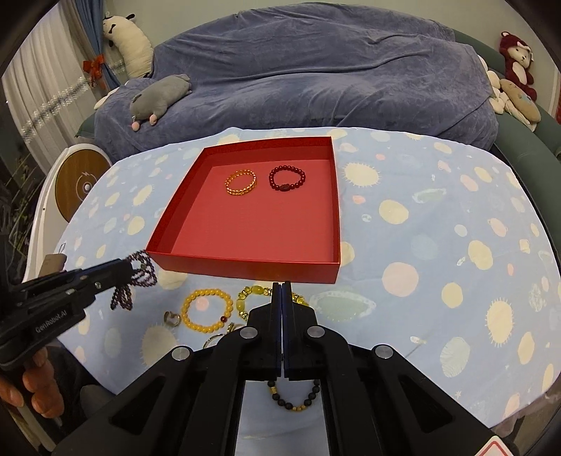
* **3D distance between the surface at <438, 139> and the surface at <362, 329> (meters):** 0.490
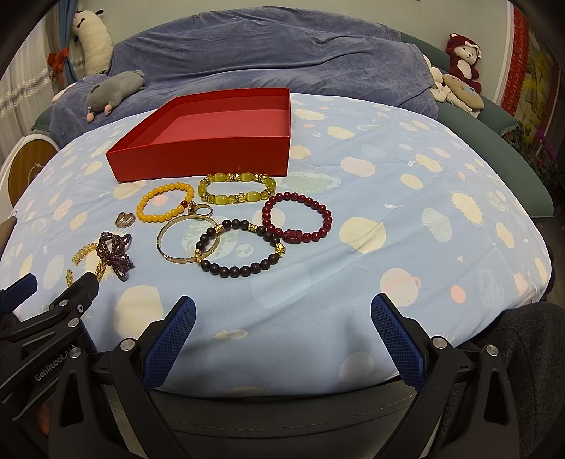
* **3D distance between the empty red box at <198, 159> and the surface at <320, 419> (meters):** 0.265
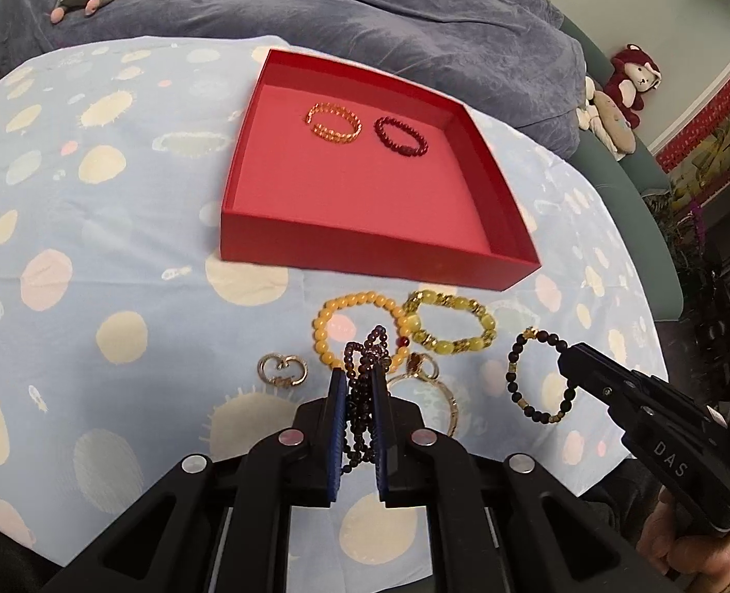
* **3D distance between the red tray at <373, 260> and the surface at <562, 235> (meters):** 0.339
